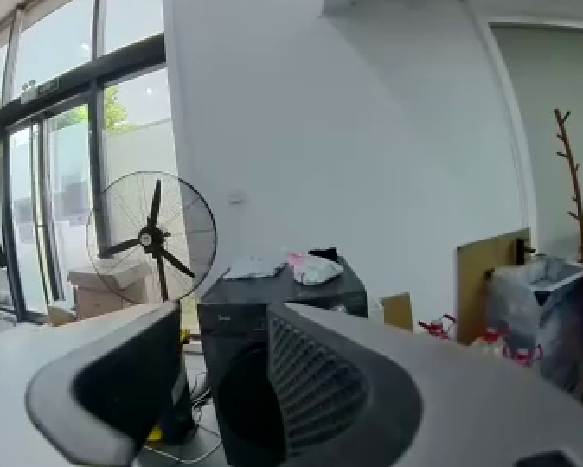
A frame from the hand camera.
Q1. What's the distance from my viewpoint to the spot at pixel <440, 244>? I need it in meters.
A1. About 1.888 meters from the camera.

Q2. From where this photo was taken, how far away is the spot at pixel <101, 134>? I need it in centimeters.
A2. It's about 203.7 centimeters away.

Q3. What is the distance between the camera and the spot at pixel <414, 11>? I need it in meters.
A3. I'd estimate 1.569 meters.

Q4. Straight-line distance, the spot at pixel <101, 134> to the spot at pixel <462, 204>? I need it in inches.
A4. Looks like 128.2 inches.

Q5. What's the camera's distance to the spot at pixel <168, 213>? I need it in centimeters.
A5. Approximately 167.9 centimeters.

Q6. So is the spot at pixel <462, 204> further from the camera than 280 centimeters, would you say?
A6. no

